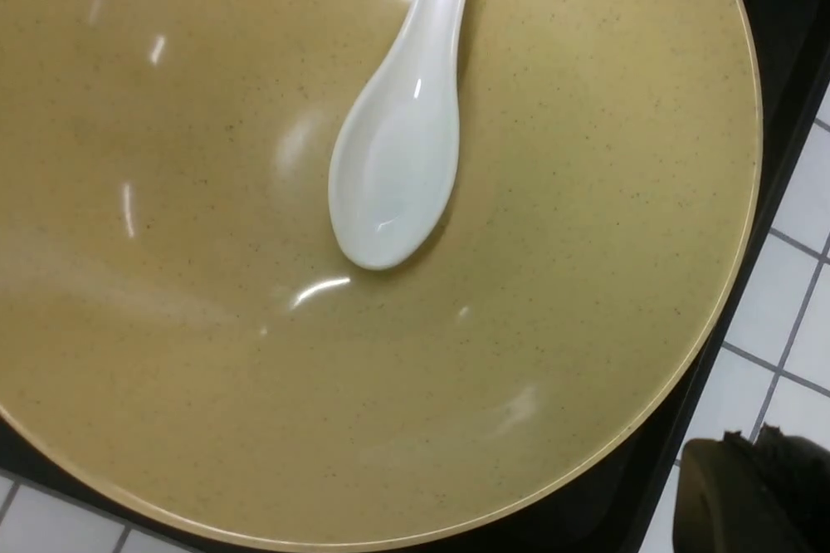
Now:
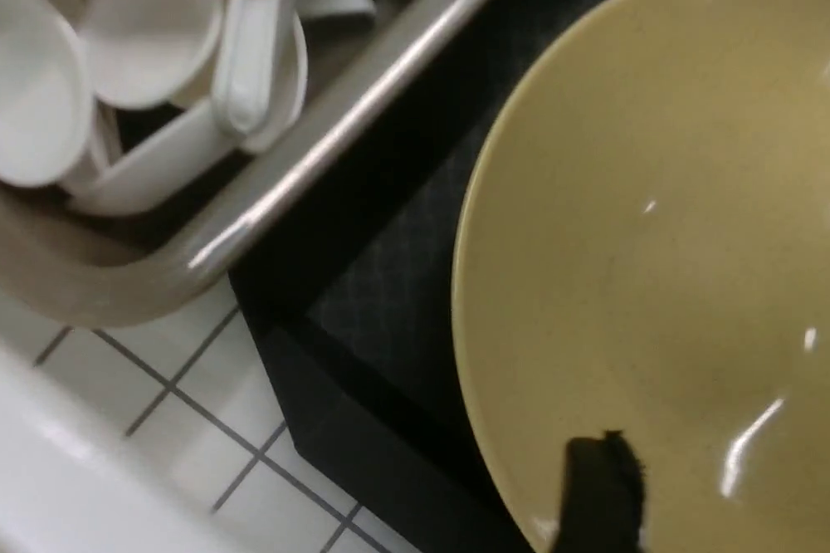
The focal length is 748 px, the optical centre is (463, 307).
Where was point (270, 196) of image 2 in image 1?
out of view
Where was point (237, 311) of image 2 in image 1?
out of view
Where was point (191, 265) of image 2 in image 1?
out of view
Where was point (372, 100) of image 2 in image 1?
out of view
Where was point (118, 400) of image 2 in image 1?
out of view
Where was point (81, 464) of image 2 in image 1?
out of view
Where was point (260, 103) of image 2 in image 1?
out of view
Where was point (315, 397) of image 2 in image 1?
out of view
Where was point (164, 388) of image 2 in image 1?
out of view
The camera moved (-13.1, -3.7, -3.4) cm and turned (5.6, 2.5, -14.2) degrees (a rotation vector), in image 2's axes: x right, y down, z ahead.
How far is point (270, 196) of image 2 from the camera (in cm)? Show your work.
Match in image 1: out of view, so can't triangulate
Depth ≈ 20.0 cm
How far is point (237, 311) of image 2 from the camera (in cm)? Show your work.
Match in image 1: out of view, so can't triangulate
Depth ≈ 27.9 cm
